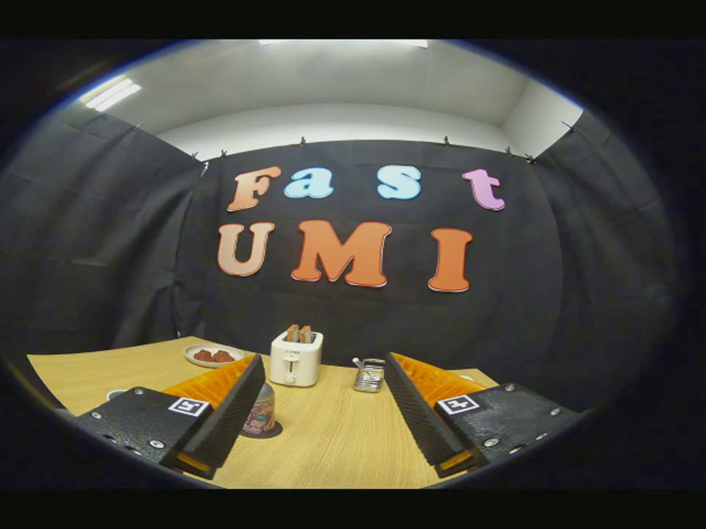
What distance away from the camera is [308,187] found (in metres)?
1.028

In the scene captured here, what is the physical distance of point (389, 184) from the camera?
3.213 ft

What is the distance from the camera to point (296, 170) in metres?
1.052

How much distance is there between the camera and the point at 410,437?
36.5cm

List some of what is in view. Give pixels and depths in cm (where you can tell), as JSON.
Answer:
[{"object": "wooden table", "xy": [326, 441], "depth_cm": 34.4}, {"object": "dark coaster", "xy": [271, 433], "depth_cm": 33.8}, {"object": "plate", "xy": [193, 351], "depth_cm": 70.0}, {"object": "small wire rack", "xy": [369, 375]}, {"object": "white toaster", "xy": [296, 358], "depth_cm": 58.8}]

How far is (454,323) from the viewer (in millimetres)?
874

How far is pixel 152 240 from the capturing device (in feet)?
2.804

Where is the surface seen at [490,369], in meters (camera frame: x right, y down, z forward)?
(0.615, 0.502, 0.823)

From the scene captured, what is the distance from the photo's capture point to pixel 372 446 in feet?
1.094

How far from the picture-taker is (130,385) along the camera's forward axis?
31.0 centimetres

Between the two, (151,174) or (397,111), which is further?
(397,111)

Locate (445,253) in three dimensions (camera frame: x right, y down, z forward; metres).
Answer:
(0.370, -0.054, 0.914)

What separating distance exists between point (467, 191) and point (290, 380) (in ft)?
3.474

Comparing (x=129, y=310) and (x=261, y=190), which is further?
(x=261, y=190)

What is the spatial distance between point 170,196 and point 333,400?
50.77 inches

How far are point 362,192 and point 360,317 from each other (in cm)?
59.7

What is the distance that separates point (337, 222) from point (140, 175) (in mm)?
996

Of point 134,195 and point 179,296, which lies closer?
point 134,195
